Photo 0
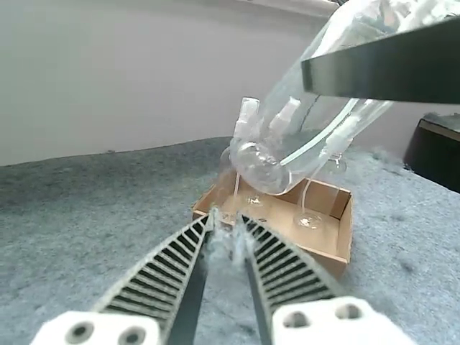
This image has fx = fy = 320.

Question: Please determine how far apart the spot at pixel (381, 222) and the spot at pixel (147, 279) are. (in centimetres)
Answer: A string stretched from the spot at pixel (381, 222) to the spot at pixel (147, 279) would measure 41.2 centimetres.

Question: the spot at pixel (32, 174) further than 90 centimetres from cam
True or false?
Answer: false

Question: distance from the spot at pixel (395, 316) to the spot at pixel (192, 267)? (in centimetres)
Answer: Taking depth into account, the spot at pixel (395, 316) and the spot at pixel (192, 267) are 27.2 centimetres apart.

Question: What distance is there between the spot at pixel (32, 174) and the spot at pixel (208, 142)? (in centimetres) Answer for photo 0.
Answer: The vector from the spot at pixel (32, 174) to the spot at pixel (208, 142) has a length of 28.3 centimetres.

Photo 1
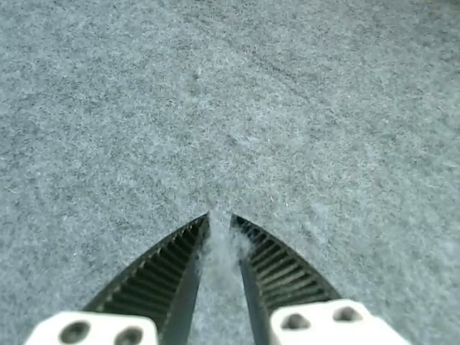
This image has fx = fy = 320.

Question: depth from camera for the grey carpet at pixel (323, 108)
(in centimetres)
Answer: Looking through the camera, the grey carpet at pixel (323, 108) is about 20.2 centimetres away.

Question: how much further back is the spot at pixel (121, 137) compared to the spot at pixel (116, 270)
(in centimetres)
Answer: The extra depth of the spot at pixel (121, 137) over the spot at pixel (116, 270) is 2.9 centimetres.

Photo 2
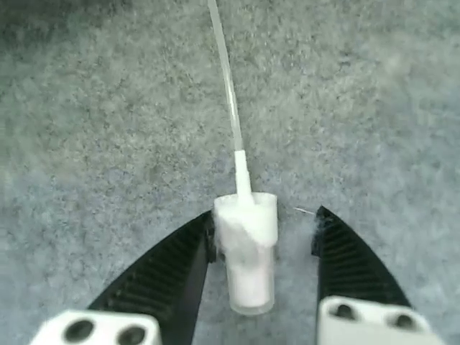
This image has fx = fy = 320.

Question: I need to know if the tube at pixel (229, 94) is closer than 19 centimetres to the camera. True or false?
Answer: true

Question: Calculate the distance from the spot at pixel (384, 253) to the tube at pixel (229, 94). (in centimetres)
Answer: From the spot at pixel (384, 253) to the tube at pixel (229, 94) it is 8.7 centimetres.

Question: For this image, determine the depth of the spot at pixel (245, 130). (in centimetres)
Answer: The camera is separated from the spot at pixel (245, 130) by 13.0 centimetres.

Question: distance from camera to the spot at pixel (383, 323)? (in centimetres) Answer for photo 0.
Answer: The spot at pixel (383, 323) lies at roughly 7.3 centimetres from the camera.

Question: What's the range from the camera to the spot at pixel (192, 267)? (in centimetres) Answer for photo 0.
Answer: From where the picture was taken, the spot at pixel (192, 267) is about 10.4 centimetres away.

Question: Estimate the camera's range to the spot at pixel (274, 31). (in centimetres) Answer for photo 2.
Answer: From where the picture was taken, the spot at pixel (274, 31) is about 12.6 centimetres away.

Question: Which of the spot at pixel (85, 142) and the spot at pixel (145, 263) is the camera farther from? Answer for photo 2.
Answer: Of the spot at pixel (85, 142) and the spot at pixel (145, 263), the one farther from the camera is the spot at pixel (85, 142).

